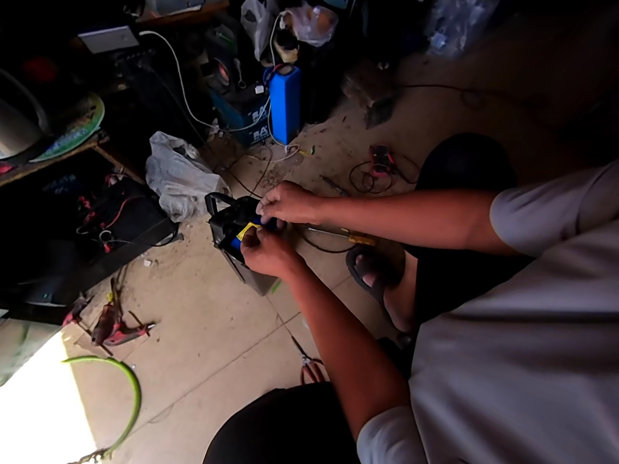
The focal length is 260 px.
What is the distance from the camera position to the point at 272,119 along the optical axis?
3.346 feet

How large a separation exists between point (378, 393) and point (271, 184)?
0.807 meters

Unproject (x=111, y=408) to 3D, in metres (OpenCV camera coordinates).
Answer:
(-0.493, 0.439, 0.654)

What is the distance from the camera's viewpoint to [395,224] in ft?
1.383

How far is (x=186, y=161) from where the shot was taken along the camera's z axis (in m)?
0.746

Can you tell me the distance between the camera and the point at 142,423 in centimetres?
65.6

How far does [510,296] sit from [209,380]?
72.0 centimetres

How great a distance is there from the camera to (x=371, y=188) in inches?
40.02

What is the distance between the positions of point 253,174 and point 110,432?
33.19 inches

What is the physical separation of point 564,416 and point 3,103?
978 millimetres

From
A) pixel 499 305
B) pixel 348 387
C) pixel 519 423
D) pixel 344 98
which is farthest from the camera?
pixel 344 98

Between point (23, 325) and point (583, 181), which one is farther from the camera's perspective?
point (23, 325)

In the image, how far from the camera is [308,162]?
105.3cm

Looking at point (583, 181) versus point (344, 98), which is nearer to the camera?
point (583, 181)

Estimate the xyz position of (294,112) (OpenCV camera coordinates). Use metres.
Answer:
(-0.058, -0.465, 1.020)

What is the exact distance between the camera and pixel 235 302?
80.6cm

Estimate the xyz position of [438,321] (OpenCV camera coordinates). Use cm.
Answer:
(16.2, 11.3, 33.2)

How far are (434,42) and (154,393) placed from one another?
2103mm

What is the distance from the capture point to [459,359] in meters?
0.247

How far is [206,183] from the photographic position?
0.760 m

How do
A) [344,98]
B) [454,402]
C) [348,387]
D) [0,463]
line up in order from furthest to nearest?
[344,98]
[0,463]
[348,387]
[454,402]

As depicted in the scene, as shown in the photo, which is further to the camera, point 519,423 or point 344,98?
point 344,98

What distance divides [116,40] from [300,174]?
639 mm
